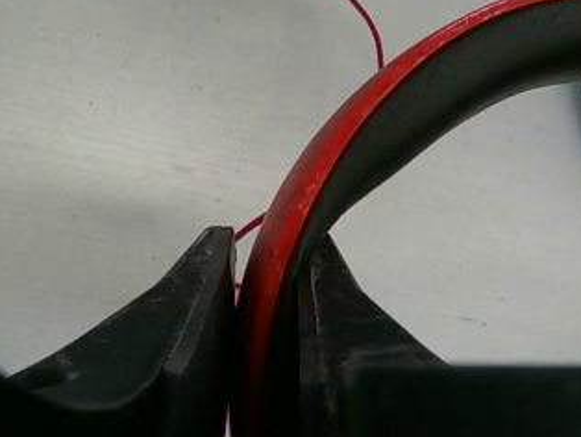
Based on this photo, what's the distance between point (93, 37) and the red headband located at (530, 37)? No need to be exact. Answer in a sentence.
The distance from point (93, 37) to the red headband located at (530, 37) is 27 centimeters.
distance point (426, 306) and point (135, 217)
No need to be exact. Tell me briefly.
Straight-line distance, point (426, 306) to point (135, 217): 18 centimeters.
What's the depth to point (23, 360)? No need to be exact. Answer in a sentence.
Point (23, 360) appears at a camera distance of 34 centimeters.
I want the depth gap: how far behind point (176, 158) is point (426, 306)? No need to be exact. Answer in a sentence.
Seen from the camera, point (426, 306) lies further off than point (176, 158) by about 7 centimeters.
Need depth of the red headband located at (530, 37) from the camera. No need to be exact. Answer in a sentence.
The distance between the lens and the red headband located at (530, 37) is 13 centimeters.
